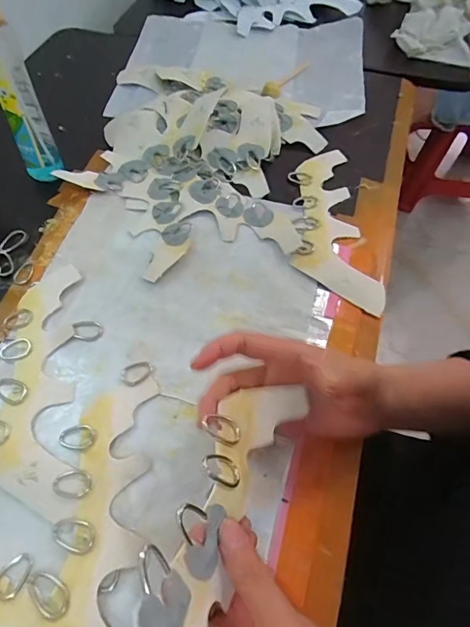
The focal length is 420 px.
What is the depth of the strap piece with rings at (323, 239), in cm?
46.1
